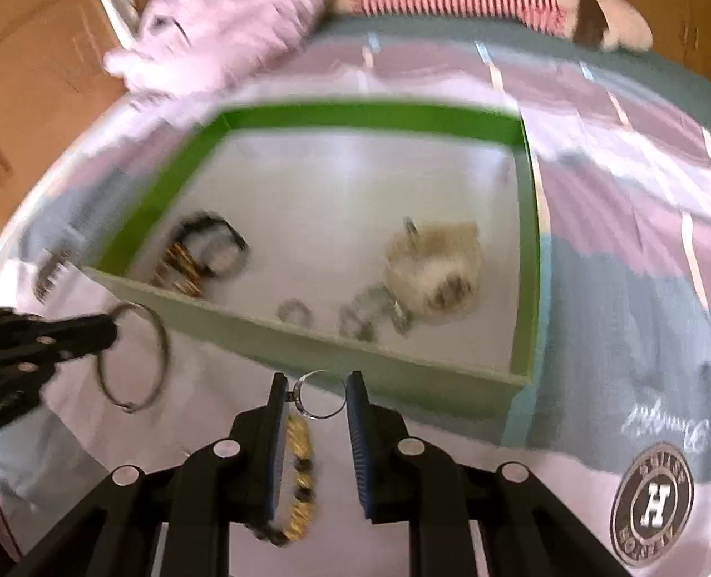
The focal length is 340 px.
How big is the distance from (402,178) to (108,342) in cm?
25.7

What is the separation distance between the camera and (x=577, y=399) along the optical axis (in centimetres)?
16.3

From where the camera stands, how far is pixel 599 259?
0.709ft

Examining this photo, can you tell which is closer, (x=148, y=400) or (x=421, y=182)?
(x=148, y=400)

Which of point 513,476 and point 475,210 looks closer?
point 513,476

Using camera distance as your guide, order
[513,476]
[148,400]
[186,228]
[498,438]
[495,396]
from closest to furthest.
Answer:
[513,476], [495,396], [498,438], [148,400], [186,228]

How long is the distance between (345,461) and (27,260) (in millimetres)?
526

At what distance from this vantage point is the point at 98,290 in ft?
0.889

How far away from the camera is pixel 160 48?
17.45 inches

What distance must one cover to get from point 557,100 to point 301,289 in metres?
0.420

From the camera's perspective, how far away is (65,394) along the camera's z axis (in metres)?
0.212

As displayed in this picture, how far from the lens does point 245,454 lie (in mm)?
73

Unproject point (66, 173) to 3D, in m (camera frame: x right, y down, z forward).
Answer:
(-0.567, -0.240, 0.472)

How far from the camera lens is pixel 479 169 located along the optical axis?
26.9 centimetres

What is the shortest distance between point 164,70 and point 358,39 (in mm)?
358

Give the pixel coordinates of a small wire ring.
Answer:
(322, 394)

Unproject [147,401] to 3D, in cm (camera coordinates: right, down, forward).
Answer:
(-15.0, 8.3, 20.6)

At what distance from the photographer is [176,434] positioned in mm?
191
